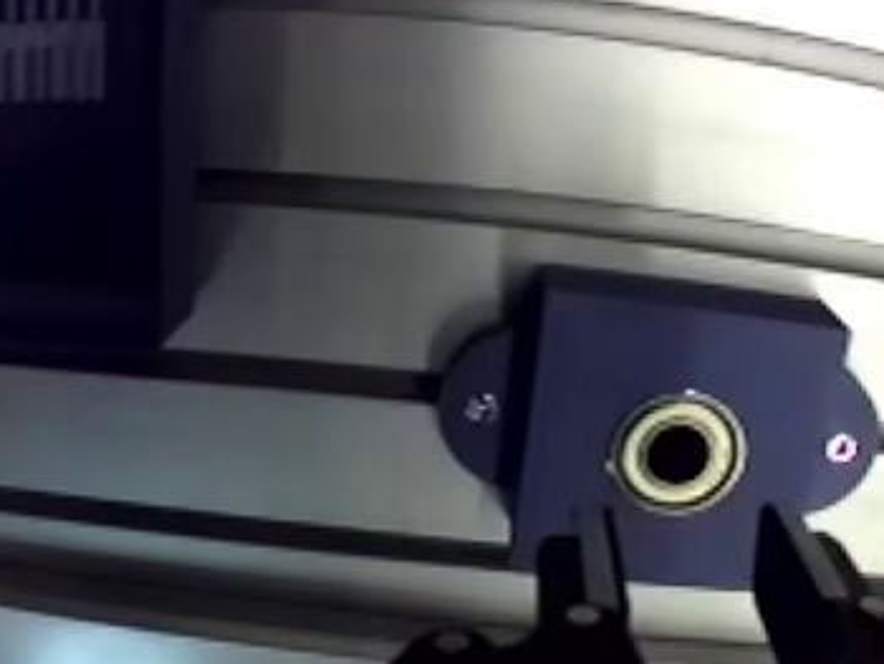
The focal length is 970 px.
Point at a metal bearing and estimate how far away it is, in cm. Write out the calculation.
Location: (680, 450)
Endpoints: (633, 499), (724, 408)
Apparent span = sqrt((724 - 633)^2 + (499 - 408)^2) = 129 px
Actual span ≈ 3.2 cm
Distance from the camera = focal length * actual span / apparent span = 970 * 3.2 / 129 = 24.1 cm
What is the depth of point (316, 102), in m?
0.221
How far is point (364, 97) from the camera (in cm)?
22.1
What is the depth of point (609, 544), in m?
0.162
